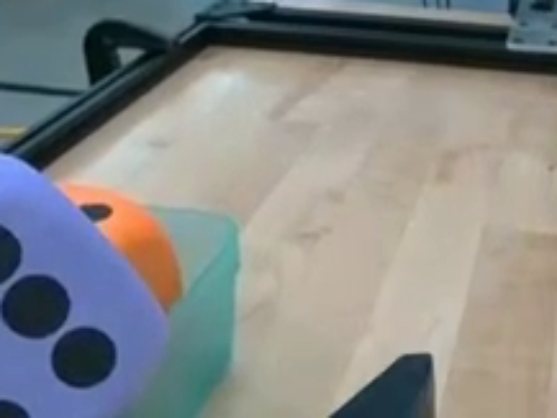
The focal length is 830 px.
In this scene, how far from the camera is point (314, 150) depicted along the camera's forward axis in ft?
1.975

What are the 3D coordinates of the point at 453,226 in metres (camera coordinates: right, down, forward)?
(0.106, 0.011, 0.497)

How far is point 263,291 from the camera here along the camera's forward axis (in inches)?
17.86

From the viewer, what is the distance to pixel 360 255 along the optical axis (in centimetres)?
47.7

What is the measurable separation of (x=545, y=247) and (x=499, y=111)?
204mm

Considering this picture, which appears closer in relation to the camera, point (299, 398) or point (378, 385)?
point (378, 385)

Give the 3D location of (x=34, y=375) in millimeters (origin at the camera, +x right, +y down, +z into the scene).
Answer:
(-58, 41, 220)

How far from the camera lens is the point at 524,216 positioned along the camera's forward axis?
0.500m

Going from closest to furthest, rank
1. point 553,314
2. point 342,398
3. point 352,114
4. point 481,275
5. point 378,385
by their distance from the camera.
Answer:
point 378,385
point 342,398
point 553,314
point 481,275
point 352,114

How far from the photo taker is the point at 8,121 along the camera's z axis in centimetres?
290.2

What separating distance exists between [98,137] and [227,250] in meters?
0.302

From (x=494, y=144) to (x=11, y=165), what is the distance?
1.412 feet

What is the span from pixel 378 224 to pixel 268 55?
0.320 m

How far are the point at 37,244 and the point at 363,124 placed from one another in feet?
1.439

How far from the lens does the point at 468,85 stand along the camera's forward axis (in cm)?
69.8

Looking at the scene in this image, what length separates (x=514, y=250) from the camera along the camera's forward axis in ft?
1.536

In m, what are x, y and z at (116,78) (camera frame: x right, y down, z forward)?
(-0.122, -0.103, 0.706)

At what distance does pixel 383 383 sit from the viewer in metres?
0.094

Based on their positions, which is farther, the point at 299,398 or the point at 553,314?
the point at 553,314

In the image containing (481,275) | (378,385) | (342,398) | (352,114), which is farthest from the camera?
(352,114)

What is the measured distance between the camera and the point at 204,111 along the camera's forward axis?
673mm

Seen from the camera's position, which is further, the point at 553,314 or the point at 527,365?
the point at 553,314

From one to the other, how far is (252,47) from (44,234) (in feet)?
1.974
